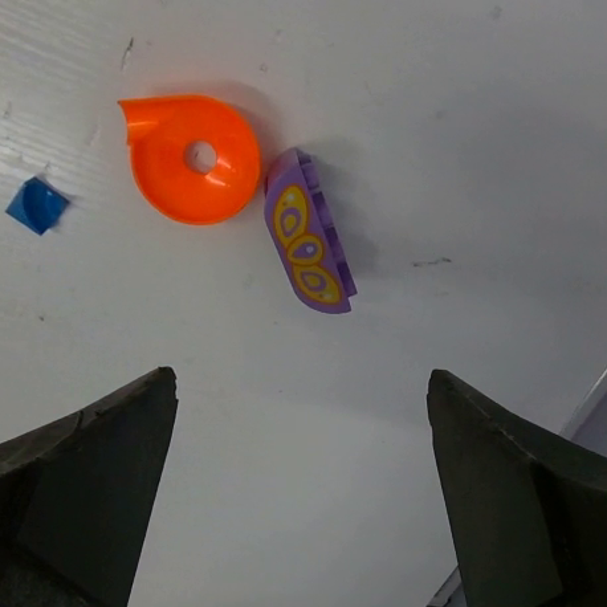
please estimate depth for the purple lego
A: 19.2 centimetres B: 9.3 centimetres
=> A
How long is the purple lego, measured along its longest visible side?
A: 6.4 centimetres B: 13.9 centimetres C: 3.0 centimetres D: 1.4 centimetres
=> A
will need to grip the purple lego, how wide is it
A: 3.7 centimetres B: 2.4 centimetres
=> B
